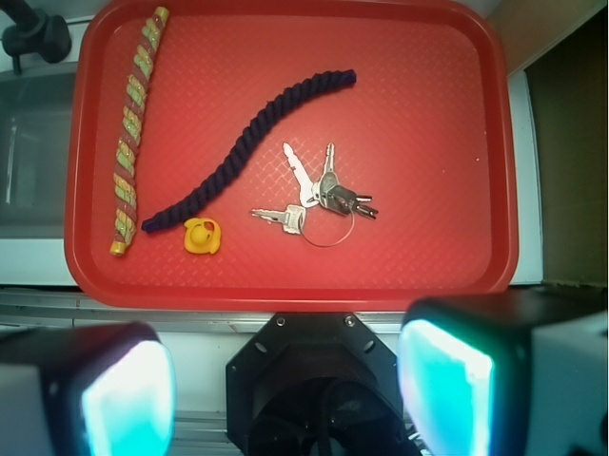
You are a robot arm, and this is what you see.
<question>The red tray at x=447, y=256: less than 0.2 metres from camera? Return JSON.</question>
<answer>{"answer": false}</answer>
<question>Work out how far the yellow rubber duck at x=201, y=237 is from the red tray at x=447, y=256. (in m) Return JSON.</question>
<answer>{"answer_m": 0.221}</answer>
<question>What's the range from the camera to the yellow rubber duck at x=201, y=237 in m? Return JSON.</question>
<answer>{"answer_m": 0.266}</answer>
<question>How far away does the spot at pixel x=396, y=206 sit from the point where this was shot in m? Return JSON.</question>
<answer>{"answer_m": 0.286}</answer>
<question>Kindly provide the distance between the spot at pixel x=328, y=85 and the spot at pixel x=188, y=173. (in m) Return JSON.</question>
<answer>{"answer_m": 0.154}</answer>
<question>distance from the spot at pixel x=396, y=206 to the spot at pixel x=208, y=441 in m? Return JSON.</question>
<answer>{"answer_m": 0.274}</answer>
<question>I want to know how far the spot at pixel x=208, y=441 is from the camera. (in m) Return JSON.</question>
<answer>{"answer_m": 0.275}</answer>
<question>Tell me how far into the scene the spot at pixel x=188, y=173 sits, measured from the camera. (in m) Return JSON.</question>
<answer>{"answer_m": 0.288}</answer>
